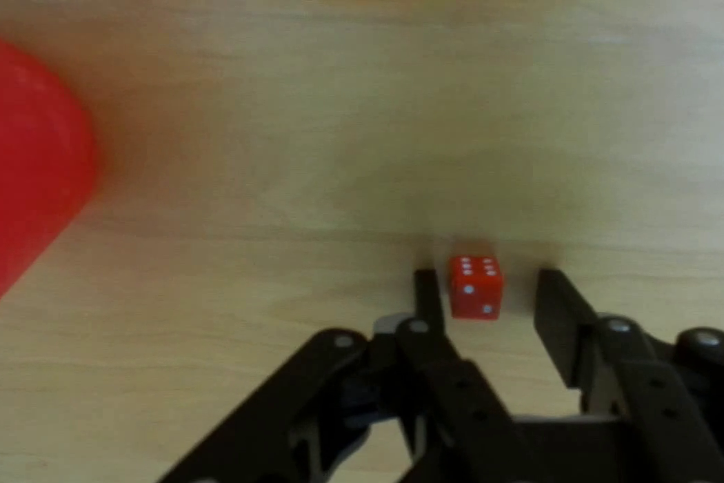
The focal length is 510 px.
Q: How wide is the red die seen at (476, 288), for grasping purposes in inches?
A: roughly 0.6 inches
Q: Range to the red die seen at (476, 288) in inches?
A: Close to 6.2 inches.
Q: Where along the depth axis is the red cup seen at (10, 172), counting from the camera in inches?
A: Around 4.3 inches.
